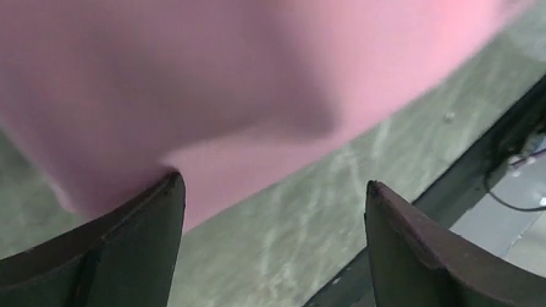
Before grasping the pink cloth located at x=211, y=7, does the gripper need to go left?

yep

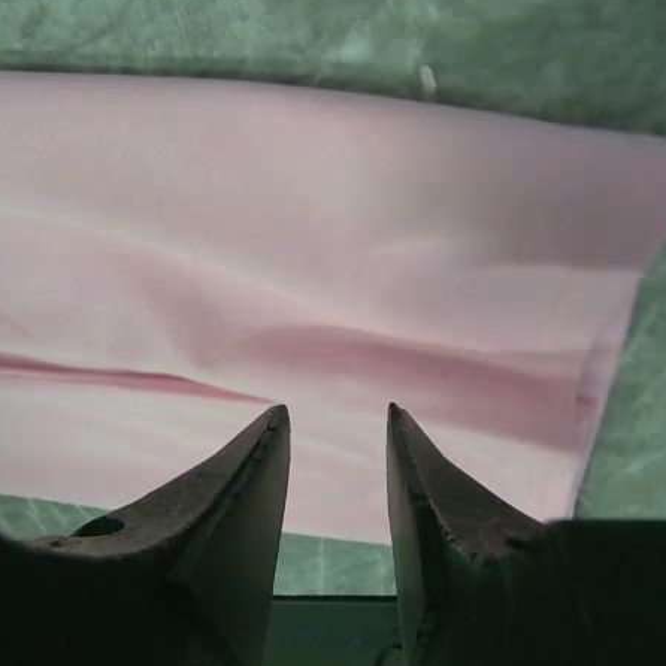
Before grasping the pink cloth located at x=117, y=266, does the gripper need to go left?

yep

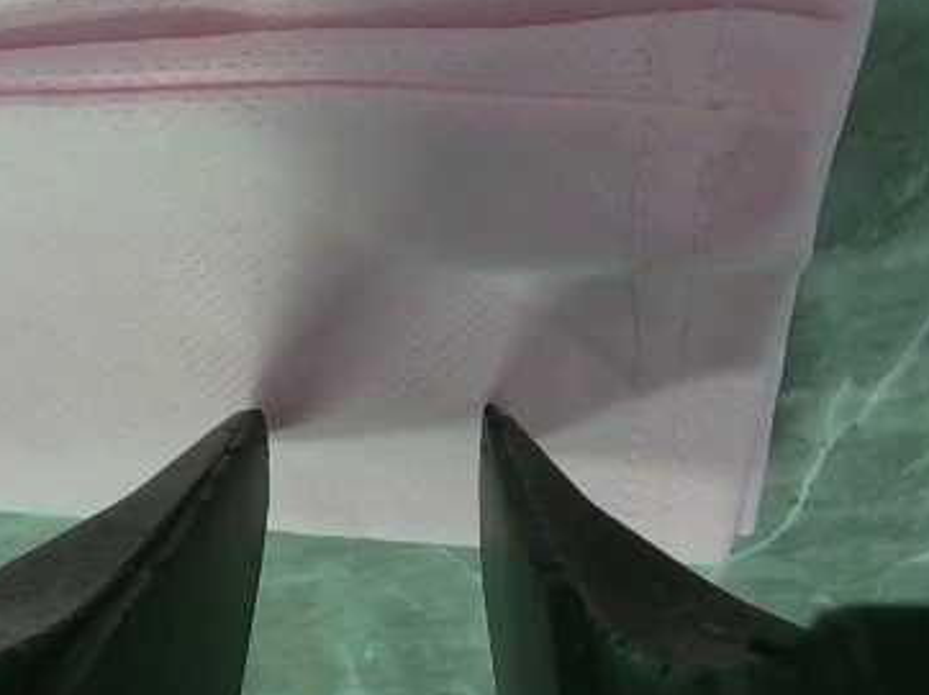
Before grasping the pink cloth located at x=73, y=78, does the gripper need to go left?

yep

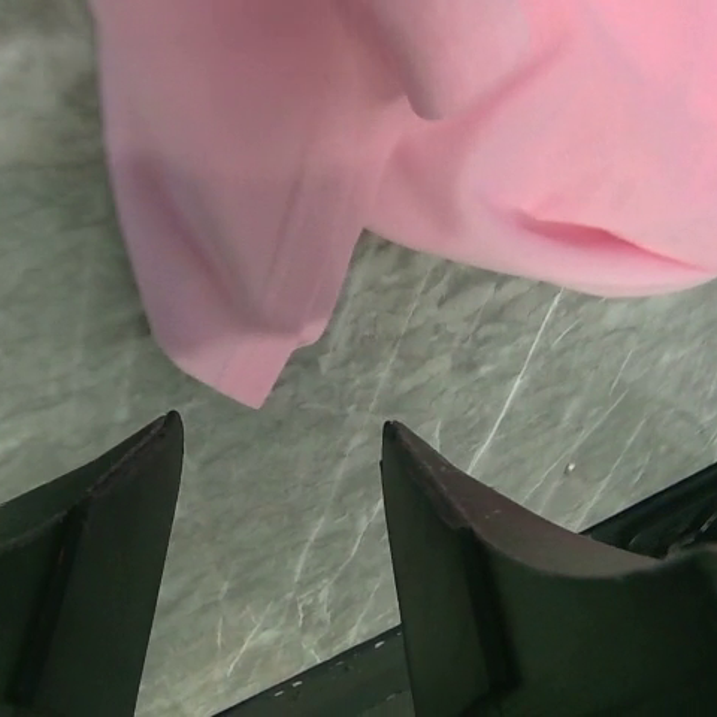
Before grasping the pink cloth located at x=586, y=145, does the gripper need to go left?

nope

